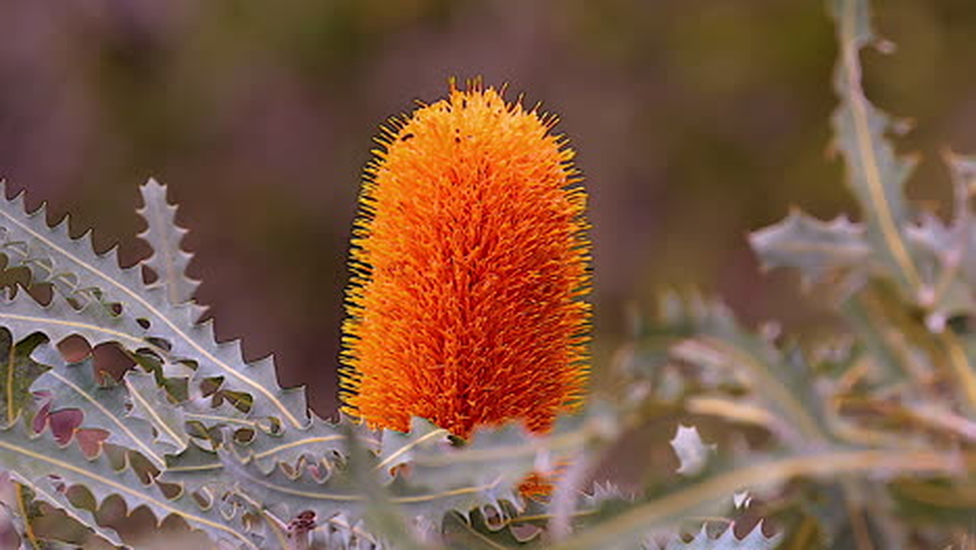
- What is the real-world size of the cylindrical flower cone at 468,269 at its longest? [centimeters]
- 10.7 centimeters
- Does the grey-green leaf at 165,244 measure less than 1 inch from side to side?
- yes
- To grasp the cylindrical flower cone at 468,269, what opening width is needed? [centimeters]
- 7.1 centimeters
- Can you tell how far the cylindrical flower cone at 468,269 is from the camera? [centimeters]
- 67.6 centimeters
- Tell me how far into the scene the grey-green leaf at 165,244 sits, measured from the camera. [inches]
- 28.2 inches
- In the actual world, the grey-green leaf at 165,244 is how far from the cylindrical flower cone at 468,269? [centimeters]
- 10.7 centimeters
